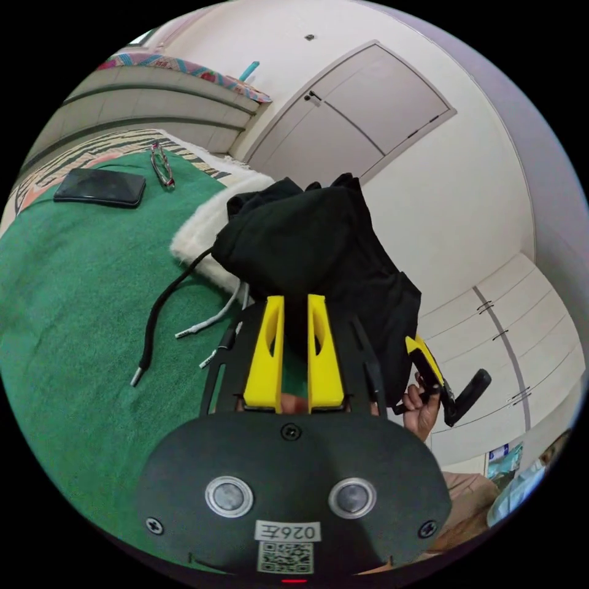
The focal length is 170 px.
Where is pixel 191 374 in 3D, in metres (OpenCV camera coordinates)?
(-0.128, 0.090, 0.176)

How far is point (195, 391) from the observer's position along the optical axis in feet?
0.56

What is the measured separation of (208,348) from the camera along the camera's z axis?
20.5cm

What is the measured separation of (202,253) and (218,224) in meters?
0.08

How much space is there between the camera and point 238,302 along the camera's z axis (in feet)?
0.85

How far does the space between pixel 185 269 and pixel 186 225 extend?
7.6 centimetres

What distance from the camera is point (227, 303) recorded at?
24.0cm

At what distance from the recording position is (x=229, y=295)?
0.26m

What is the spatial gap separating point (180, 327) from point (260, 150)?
2.27 meters

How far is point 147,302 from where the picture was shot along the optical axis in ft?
0.57

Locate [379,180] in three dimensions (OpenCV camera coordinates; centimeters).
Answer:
(92.7, -135.2, 153.3)

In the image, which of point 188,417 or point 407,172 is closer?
point 188,417

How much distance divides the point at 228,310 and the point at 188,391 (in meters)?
0.13

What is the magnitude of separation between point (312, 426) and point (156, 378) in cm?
19.7

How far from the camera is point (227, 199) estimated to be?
11.70 inches

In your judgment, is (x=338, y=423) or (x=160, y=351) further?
(x=160, y=351)

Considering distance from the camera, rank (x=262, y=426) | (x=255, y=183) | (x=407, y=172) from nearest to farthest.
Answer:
(x=262, y=426), (x=255, y=183), (x=407, y=172)

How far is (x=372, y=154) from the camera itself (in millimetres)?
1405

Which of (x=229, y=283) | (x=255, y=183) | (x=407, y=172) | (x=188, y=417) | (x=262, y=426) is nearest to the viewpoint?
(x=262, y=426)

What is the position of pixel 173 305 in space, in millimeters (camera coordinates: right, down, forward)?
(-166, 6, 197)

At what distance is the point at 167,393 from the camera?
14.6 cm

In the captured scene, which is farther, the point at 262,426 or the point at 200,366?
the point at 200,366

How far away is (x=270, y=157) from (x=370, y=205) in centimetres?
130.2
